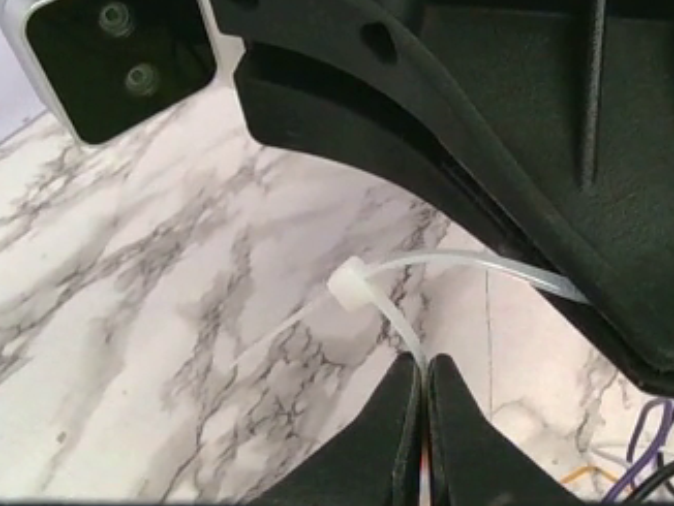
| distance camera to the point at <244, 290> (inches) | 17.1 |
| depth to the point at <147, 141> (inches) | 23.2 |
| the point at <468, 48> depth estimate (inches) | 5.9 |
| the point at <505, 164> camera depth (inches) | 5.2 |
